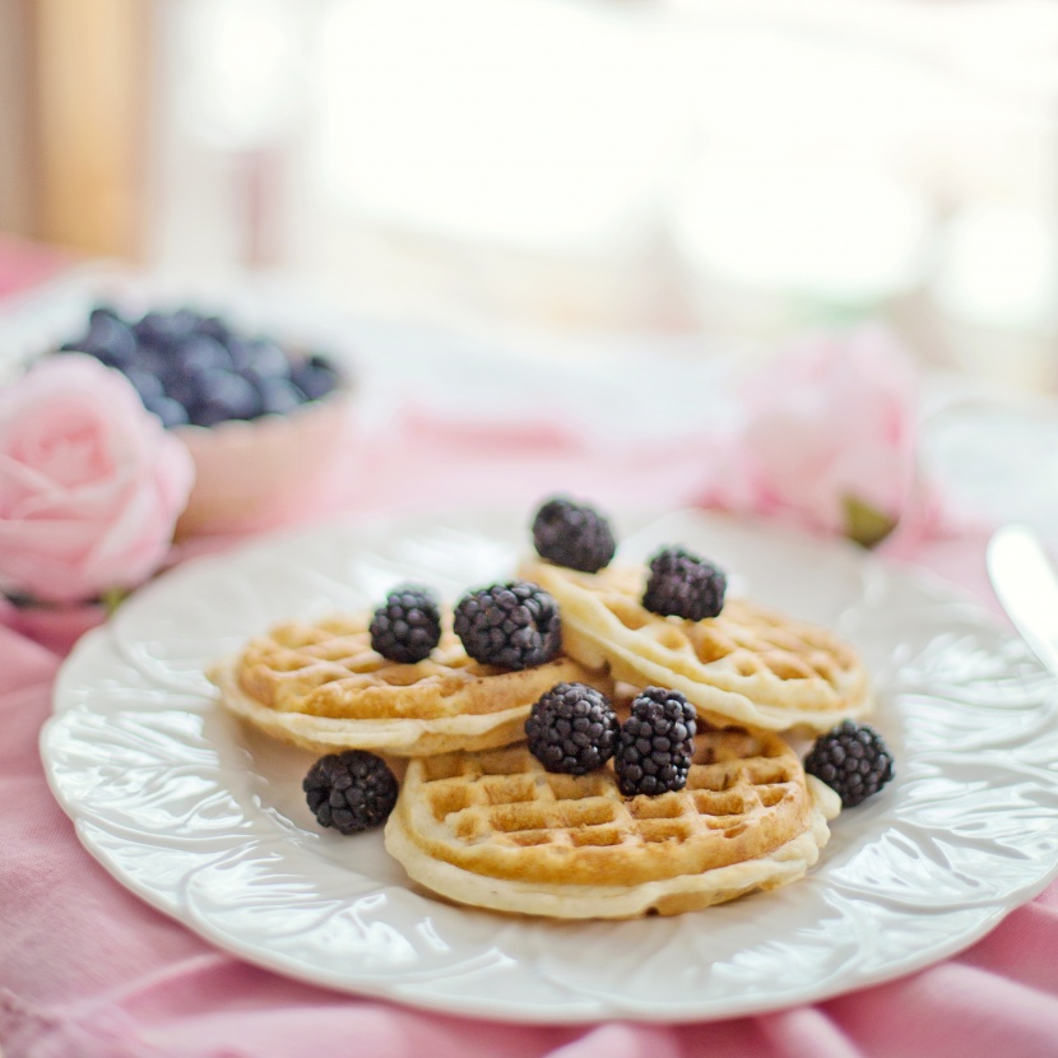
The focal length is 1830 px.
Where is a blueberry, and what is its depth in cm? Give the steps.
Location: (226, 399)
Endpoints: (194, 408), (256, 390)
Span in pixels = sqrt((256 - 194)**2 + (408 - 390)**2) = 65 px
True span ~ 1.9 cm
Depth = focal length * true span / span in pixels = 1830 * 1.9 / 65 = 53.5 cm
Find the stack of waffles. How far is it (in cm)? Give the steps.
Location: (553, 815)
Endpoints: (222, 697), (839, 799)
Span in pixels = sqrt((839 - 222)**2 + (799 - 697)**2) = 625 px
True span ~ 15.0 cm
Depth = focal length * true span / span in pixels = 1830 * 15.0 / 625 = 43.9 cm
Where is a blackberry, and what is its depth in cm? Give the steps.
Location: (509, 625)
Endpoints: (455, 618), (561, 631)
Span in pixels = sqrt((561 - 455)**2 + (631 - 618)**2) = 107 px
True span ~ 2.6 cm
Depth = focal length * true span / span in pixels = 1830 * 2.6 / 107 = 44.5 cm
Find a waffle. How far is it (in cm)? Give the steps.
Location: (611, 831)
Endpoints: (385, 839), (836, 812)
Span in pixels = sqrt((836 - 385)**2 + (839 - 812)**2) = 452 px
True span ~ 10.3 cm
Depth = focal length * true span / span in pixels = 1830 * 10.3 / 452 = 41.7 cm
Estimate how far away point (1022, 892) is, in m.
0.40
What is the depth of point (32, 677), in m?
0.48
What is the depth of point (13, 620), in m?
0.51
